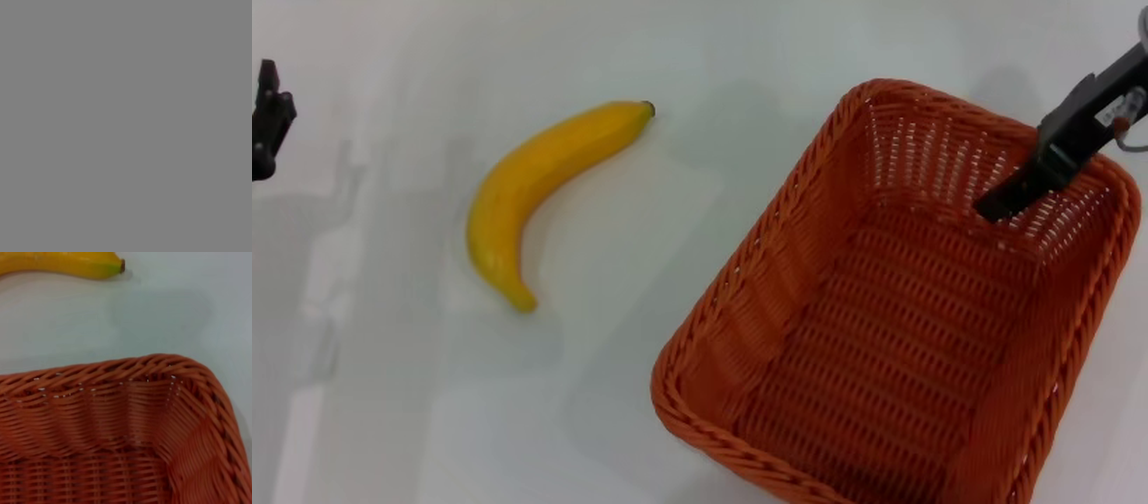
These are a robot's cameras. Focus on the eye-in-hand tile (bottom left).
Input: Please report the distance between the lens and the counter at column 207, row 315.
Output: I'd say 13.1 inches.
Input: How far from the camera would you say the surface at column 89, row 261 is?
Output: The camera is 13.0 inches from the surface at column 89, row 261.
Input: Would you say the banana at column 35, row 264 or the basket at column 113, row 426 is farther from the camera?
Output: Farther: the banana
Input: Estimate how far from the lens the surface at column 208, row 376 is.
Output: About 8.1 inches.
Input: Please determine whether the surface at column 199, row 262 is closer to the camera than the surface at column 160, row 415.
Output: nope
Input: Tell me the distance from the viewpoint to the surface at column 38, row 451.
Output: Its depth is about 10.7 inches.
Input: Is the surface at column 0, row 464 nearer the camera than the surface at column 98, row 289 is?
Output: yep
